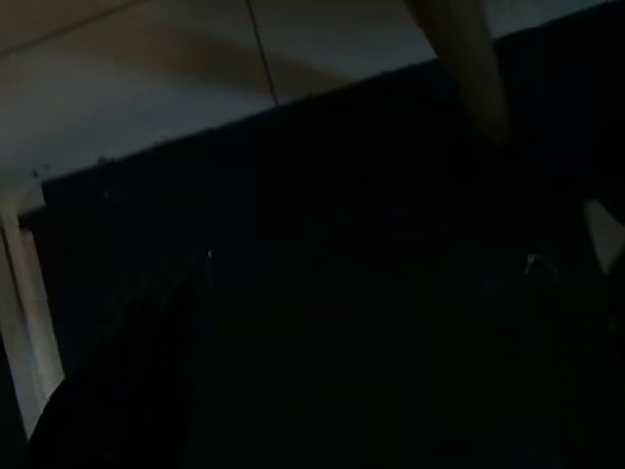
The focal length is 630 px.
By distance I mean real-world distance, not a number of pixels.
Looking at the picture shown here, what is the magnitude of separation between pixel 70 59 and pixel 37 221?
0.687ft

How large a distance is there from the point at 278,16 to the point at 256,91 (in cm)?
9.0

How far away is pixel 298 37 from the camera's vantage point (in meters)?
0.701

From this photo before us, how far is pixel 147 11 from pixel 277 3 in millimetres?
172

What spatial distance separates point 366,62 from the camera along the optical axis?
26.65 inches

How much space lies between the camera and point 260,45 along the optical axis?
28.17 inches

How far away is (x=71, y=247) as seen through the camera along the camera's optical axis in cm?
77.6

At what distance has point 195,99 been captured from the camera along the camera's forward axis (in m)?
0.739

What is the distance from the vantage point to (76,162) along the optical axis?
30.75 inches

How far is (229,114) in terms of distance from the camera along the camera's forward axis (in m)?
0.724

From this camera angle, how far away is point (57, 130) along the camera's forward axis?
31.18 inches

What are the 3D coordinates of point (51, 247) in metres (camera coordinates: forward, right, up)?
(0.784, -0.323, -0.016)

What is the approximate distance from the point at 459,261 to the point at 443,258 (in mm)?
16

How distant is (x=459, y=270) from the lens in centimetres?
65.5

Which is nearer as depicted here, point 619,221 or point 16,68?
point 619,221

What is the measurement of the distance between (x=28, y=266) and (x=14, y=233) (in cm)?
4.7

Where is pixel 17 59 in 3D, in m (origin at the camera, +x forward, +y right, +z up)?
(0.813, -0.385, 0.229)

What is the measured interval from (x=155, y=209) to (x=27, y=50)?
28.7 centimetres

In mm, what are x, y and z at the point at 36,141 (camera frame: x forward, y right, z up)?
(799, -352, 119)
